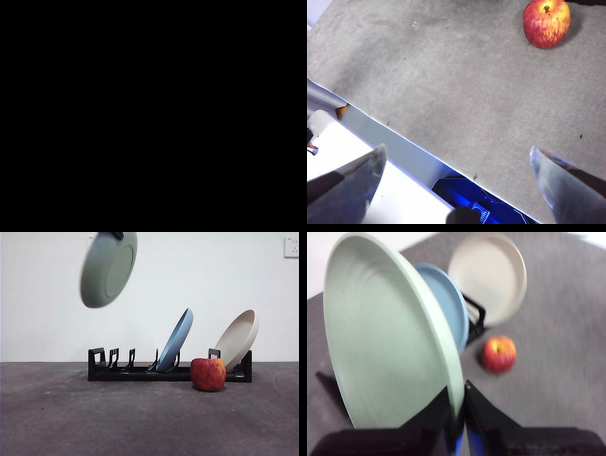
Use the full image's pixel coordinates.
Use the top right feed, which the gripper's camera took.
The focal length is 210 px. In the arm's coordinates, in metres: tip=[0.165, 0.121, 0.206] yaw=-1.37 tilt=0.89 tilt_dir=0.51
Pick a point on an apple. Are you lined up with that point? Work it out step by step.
Apple: pixel (546, 22)
Where the gripper would land if lowered vertically: (508, 189)
Offset right in the image ≈ 0.087 m
Offset up in the image ≈ 0.219 m
Image right, in the arm's axes = (cos(yaw), sin(yaw)) = (cos(-1.37), sin(-1.37)) = (0.199, -0.980)
Image up, in the arm's axes = (-sin(yaw), cos(yaw)) = (0.980, 0.199)
Move = offset right * image right + offset up * image up = 0.087 * (0.199, -0.980) + 0.219 * (0.980, 0.199) = (0.232, -0.042) m
Goal = tip + move = (0.165, 0.121) + (0.232, -0.042) = (0.397, 0.079) m
Distance to move = sqrt(0.232^2 + (-0.042)^2) = 0.236 m
Lined up (within 0.02 m)? 0.236 >= 0.02, so no
